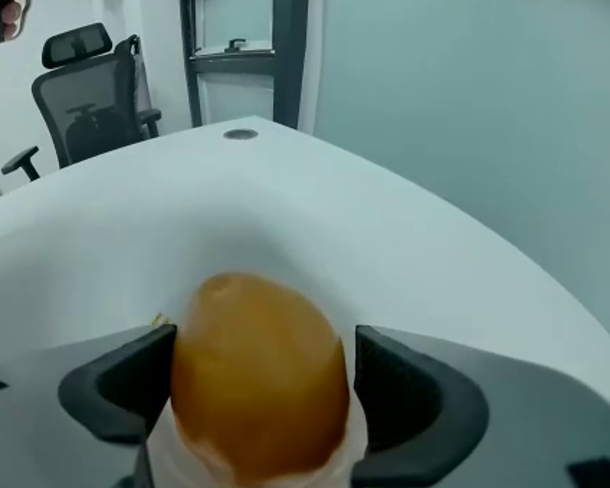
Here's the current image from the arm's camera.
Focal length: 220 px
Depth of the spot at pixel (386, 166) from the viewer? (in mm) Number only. 766
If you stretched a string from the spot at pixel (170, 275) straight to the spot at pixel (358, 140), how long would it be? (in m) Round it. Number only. 0.81
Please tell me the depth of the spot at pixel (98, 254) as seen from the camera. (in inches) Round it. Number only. 7
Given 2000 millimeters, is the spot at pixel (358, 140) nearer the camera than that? Yes
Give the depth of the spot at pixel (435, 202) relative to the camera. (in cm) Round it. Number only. 33
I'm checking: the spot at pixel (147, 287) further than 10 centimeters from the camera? Yes
